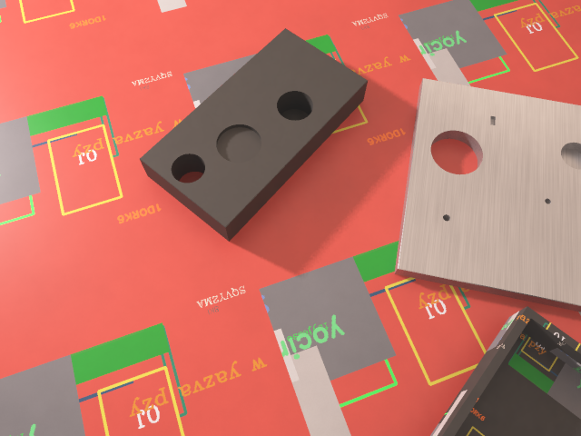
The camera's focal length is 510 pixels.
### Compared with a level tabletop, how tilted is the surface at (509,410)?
0 degrees

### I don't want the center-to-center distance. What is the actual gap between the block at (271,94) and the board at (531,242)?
5 cm

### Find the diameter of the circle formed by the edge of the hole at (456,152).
5 cm

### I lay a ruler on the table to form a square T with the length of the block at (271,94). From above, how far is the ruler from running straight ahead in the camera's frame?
50 degrees

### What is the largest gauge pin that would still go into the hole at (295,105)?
3 cm

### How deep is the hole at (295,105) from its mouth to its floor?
3 cm

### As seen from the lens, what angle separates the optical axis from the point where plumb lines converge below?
25 degrees

